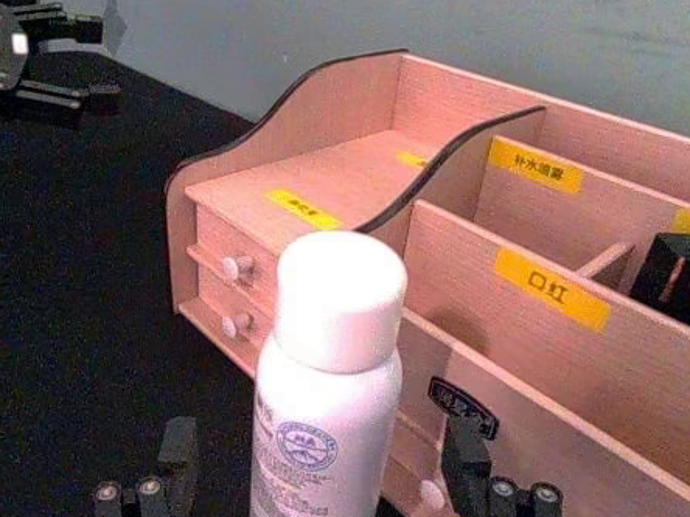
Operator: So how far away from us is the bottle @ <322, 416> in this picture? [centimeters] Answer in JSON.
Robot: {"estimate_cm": 16.7}
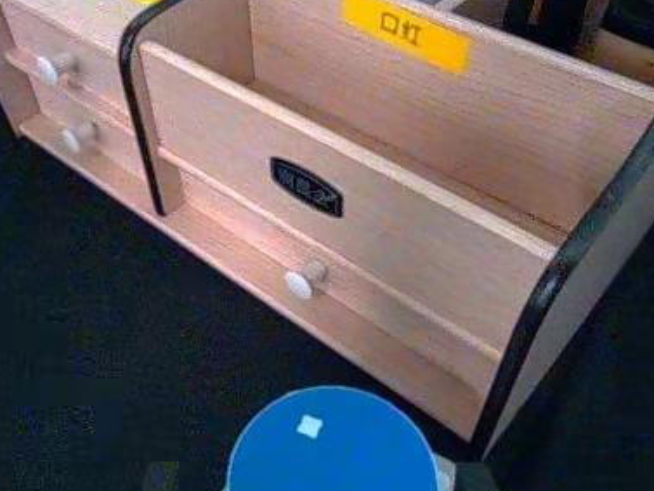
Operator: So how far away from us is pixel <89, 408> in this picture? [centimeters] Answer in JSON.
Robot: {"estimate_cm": 24.3}
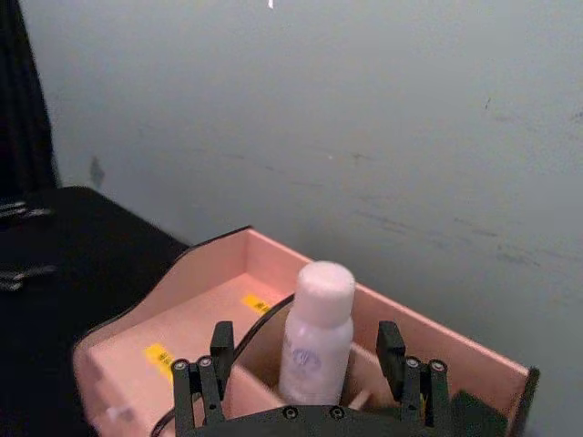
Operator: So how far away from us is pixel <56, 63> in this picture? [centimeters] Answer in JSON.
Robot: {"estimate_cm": 74.7}
